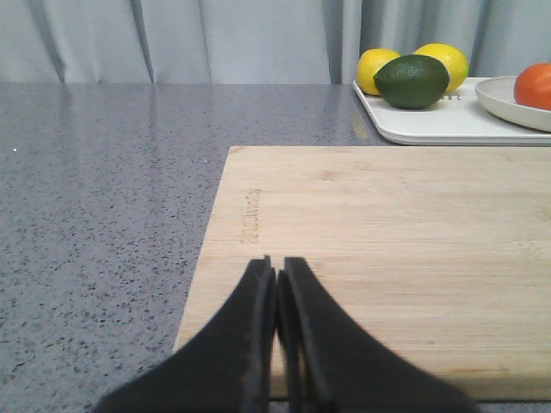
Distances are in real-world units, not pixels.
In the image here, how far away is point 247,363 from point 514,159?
350mm

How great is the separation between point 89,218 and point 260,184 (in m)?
0.12

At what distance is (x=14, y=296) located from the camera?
0.22 m

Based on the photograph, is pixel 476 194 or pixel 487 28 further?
pixel 487 28

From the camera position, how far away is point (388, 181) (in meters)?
0.31

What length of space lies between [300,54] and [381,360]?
2.050ft

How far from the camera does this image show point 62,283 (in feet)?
0.76

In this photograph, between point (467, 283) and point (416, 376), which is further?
point (467, 283)

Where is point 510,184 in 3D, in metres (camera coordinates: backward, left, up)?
(-0.306, -0.168, 0.002)

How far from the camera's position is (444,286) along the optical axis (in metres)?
0.20

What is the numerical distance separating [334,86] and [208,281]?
51.1 cm

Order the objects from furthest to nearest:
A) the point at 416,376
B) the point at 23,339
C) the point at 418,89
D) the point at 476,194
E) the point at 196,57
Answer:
the point at 196,57 > the point at 418,89 > the point at 476,194 > the point at 23,339 > the point at 416,376

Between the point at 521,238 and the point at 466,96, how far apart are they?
15.60 inches

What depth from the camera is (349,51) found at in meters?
0.65

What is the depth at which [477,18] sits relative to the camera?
25.56 inches

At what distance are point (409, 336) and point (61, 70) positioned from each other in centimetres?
65.5

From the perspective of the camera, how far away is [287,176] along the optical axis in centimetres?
31.6

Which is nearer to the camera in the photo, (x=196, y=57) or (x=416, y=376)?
(x=416, y=376)

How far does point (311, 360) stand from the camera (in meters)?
0.07

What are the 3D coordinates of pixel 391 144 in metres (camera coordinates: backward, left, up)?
(-0.426, -0.116, 0.043)

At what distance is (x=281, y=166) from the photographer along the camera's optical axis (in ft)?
1.10

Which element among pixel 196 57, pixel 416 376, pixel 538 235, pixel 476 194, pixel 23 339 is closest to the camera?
pixel 416 376

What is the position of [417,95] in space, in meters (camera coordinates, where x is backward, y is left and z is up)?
(-0.500, -0.166, 0.108)
